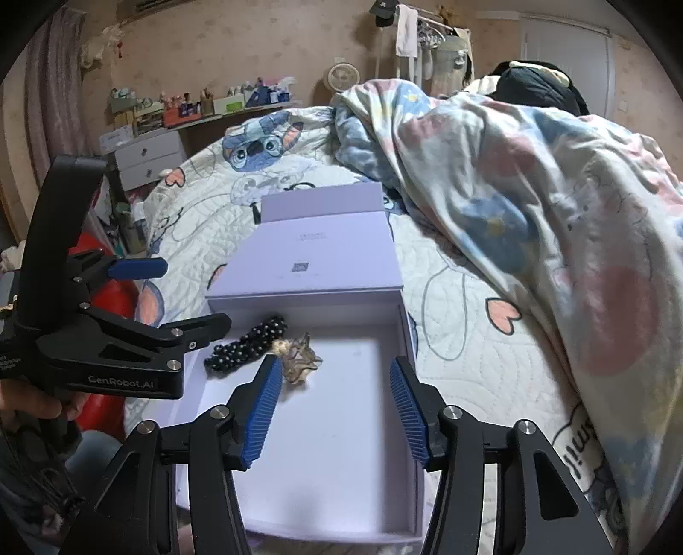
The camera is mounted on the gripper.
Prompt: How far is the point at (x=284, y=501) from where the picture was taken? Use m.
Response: 0.166

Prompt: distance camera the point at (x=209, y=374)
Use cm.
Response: 26.6

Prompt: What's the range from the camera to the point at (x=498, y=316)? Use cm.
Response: 28.4

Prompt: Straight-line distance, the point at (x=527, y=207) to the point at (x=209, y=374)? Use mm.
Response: 461

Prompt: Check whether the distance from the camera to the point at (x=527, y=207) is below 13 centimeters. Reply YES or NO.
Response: NO.

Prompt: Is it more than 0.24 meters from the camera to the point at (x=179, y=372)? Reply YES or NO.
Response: NO.

